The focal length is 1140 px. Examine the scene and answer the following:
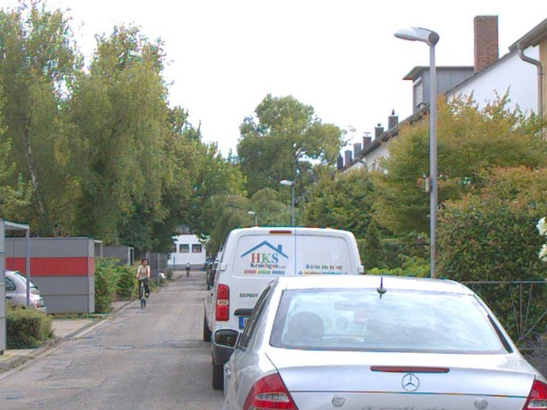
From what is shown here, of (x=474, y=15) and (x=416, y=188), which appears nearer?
(x=416, y=188)

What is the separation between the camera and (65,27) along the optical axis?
49.5 meters

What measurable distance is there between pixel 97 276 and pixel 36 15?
15.6 metres

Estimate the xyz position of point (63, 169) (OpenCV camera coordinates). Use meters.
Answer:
(-9.61, -1.57, 52.23)

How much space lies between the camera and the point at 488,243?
15.1 m

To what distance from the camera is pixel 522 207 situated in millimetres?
15159

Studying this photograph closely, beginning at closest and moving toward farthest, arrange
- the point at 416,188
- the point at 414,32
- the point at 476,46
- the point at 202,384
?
the point at 202,384
the point at 414,32
the point at 416,188
the point at 476,46

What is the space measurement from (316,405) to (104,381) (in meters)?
10.1

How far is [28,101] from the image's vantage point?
4898cm

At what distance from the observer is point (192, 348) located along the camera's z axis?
20.5m

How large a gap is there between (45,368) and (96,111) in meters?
30.4

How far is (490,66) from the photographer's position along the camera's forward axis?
35011 millimetres

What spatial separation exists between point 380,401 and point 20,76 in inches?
1801

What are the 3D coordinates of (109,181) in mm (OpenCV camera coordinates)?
(-7508, -1021, 51947)

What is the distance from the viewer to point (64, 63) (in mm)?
50217

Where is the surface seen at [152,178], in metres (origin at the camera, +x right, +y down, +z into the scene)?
(-5.62, -1.17, 52.62)

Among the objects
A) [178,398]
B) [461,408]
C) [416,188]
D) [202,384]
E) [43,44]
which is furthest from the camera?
[43,44]

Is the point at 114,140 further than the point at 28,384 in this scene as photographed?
Yes

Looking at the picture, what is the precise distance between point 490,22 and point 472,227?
2556cm

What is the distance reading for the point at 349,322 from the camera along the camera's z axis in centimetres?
550

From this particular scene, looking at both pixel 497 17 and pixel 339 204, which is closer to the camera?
pixel 339 204

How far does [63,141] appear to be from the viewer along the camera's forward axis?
47.3 meters

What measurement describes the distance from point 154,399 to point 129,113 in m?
36.4
